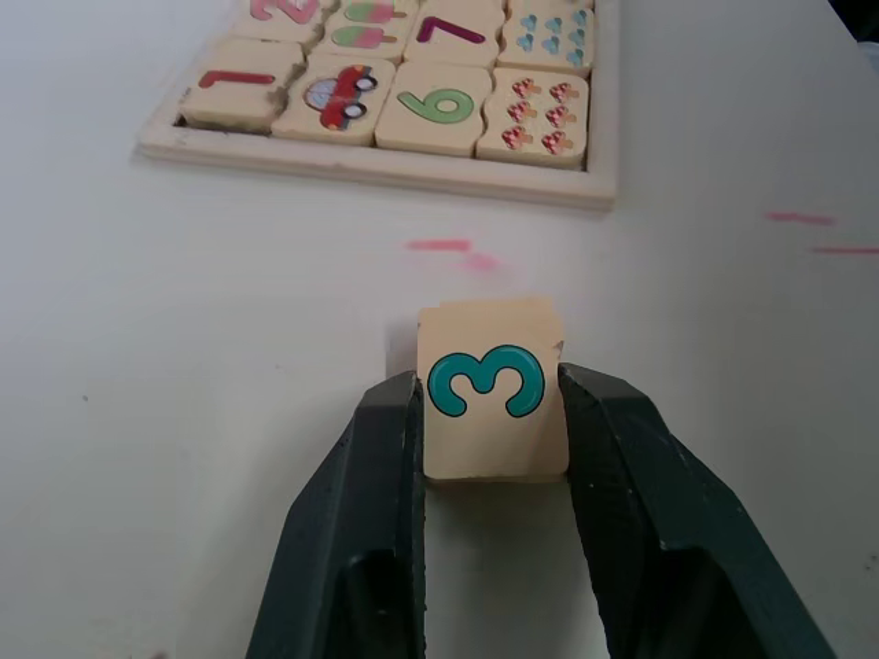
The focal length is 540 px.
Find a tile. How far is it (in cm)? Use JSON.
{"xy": [337, 99], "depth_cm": 14.9}
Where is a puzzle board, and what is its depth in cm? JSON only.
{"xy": [469, 96], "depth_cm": 15.0}
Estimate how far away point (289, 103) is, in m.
0.148
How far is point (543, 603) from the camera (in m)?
0.088
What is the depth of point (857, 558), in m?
0.091
